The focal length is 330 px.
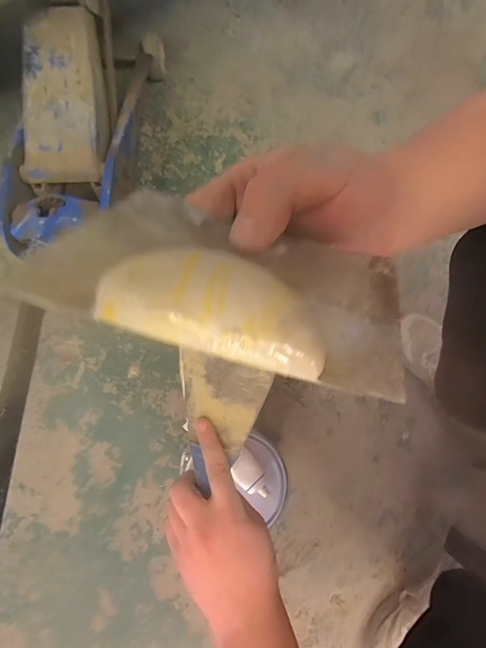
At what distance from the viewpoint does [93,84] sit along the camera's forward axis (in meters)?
0.598

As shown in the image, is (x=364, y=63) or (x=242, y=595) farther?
(x=364, y=63)

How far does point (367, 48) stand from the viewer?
0.901 metres

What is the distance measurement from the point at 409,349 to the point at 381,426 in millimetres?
168

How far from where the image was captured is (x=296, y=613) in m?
0.596

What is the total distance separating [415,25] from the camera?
95.5cm

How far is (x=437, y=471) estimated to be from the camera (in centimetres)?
60.4

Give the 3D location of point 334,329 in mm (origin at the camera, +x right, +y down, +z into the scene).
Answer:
(35, 2, 126)

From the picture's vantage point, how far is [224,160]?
79.8 centimetres

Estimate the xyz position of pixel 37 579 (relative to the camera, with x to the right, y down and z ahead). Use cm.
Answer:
(-37.0, 46.0, 58.5)

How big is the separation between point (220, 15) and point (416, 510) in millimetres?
1304

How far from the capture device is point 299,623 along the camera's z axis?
23.36 inches

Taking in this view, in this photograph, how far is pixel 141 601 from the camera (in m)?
0.573

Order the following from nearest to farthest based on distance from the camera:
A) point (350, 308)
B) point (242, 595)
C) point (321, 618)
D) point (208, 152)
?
point (350, 308), point (242, 595), point (321, 618), point (208, 152)

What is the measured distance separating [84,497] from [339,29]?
4.281 ft

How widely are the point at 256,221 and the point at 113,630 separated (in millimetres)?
751

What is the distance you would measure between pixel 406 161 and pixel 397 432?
0.613 m

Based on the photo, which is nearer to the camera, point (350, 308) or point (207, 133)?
point (350, 308)

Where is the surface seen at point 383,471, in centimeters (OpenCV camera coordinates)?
(28.0, 29.4, 65.4)

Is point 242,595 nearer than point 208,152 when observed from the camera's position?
Yes

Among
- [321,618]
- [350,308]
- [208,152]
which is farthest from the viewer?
[208,152]

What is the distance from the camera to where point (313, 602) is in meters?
0.602

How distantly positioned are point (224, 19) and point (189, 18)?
0.311 ft
